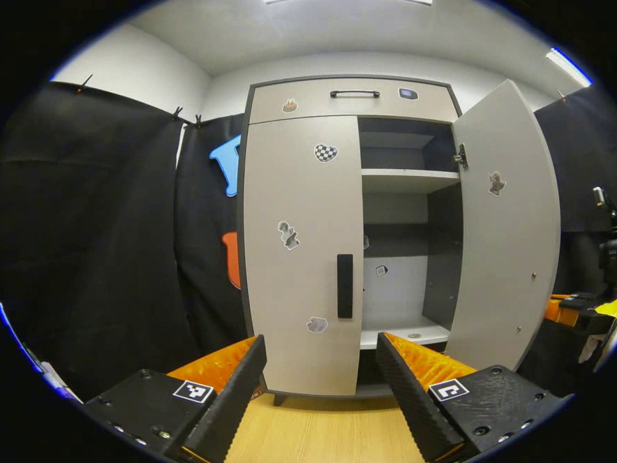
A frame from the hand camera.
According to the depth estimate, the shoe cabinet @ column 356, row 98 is 0.420 m from the camera.
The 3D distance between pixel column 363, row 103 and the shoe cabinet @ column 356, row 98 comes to 0.022 m.
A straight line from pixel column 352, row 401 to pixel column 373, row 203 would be 0.742 m long.
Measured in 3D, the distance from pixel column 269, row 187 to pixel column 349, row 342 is 0.419 m.
